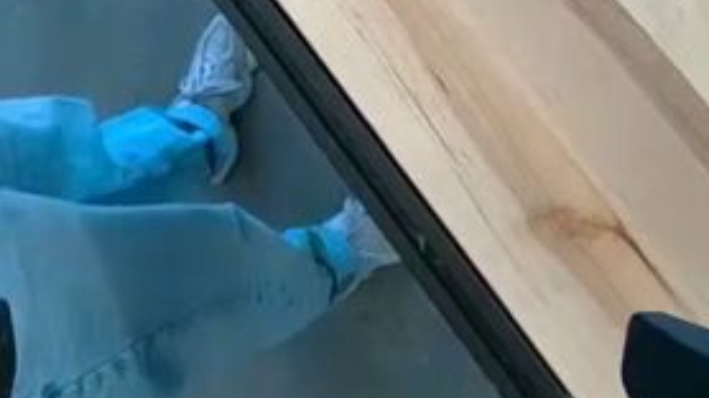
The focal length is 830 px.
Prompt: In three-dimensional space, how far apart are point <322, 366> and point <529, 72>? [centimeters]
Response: 100.5 centimeters

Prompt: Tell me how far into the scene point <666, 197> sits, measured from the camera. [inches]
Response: 11.5 inches

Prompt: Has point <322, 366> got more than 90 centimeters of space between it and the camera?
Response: yes

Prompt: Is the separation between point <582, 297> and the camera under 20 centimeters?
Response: no

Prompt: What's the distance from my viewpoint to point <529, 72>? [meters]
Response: 0.305 meters

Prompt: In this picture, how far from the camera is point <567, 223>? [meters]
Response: 0.305 meters

